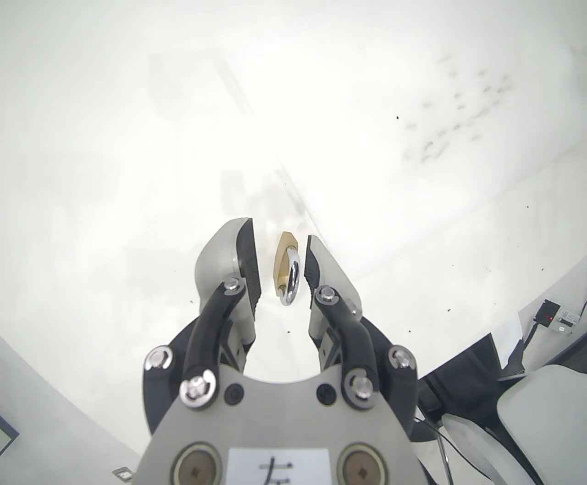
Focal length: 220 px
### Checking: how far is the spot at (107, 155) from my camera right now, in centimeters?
That's 15.5 centimeters.

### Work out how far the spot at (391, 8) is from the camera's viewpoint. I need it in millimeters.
The camera is 148 millimeters from the spot at (391, 8).

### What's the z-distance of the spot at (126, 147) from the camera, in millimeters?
154 millimeters from the camera.

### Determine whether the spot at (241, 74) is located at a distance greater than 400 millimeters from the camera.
No

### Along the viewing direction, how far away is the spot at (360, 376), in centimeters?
The camera is 6.1 centimeters from the spot at (360, 376).

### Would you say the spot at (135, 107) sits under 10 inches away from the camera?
Yes

